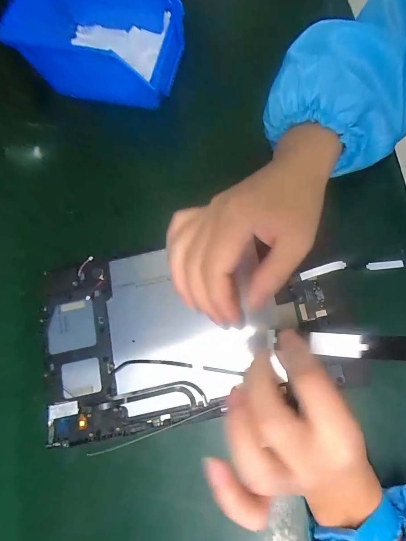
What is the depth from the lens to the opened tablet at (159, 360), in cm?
25.6
